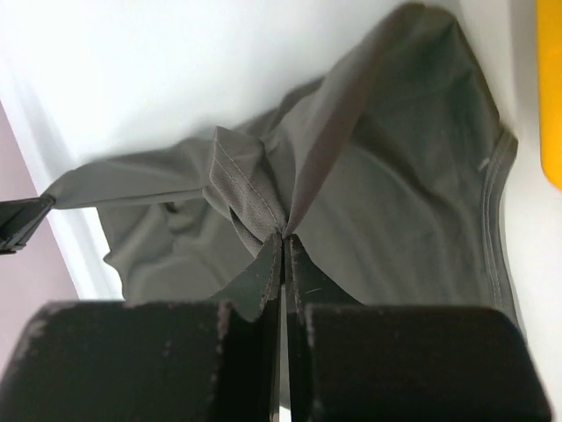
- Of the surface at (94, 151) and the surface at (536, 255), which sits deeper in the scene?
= surface at (94, 151)
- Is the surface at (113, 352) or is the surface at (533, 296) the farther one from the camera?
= surface at (533, 296)
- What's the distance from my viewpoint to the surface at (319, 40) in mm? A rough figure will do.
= 283
